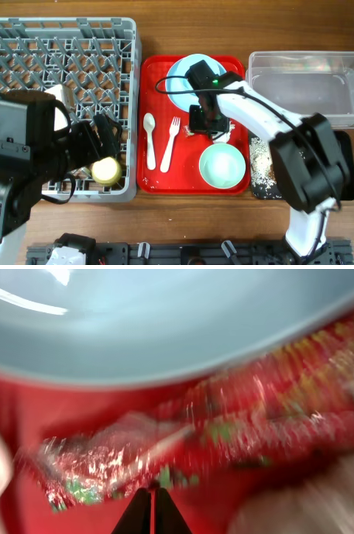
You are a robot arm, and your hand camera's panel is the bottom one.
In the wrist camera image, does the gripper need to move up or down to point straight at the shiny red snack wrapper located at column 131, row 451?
Up.
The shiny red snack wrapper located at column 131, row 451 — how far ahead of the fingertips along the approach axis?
~0.006 meters.
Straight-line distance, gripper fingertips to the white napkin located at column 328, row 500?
~0.062 meters.
